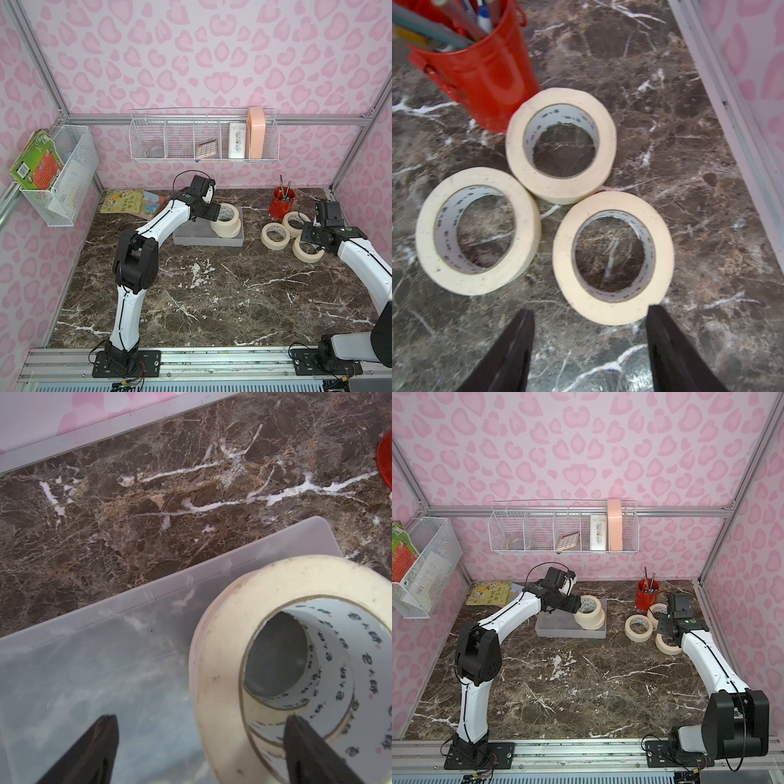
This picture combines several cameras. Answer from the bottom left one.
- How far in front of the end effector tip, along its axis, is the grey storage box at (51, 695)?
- Approximately 0.072m
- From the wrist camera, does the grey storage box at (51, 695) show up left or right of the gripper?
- Left
